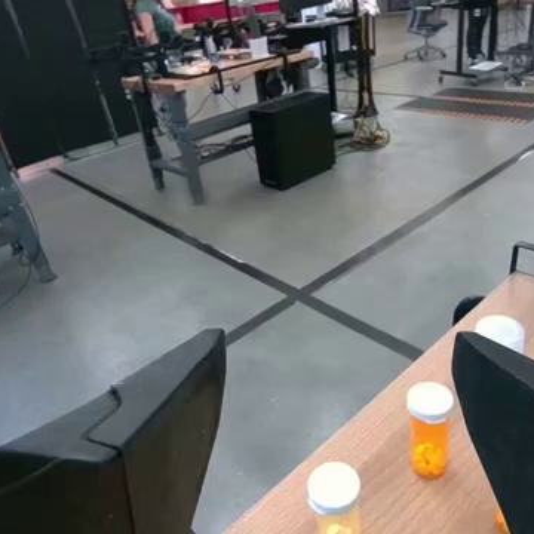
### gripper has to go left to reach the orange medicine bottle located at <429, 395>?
No

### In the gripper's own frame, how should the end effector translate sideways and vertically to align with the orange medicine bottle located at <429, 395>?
It's 2.4 inches to the right and 4.3 inches down.

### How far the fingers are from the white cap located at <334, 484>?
Something like 6.2 inches.

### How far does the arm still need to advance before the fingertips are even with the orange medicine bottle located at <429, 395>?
5.7 inches ahead.

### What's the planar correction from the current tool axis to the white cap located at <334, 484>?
In gripper coordinates, pointing the fingers straight at the white cap located at <334, 484> calls for a shift of 0.2 inches to the right and 5.0 inches down.

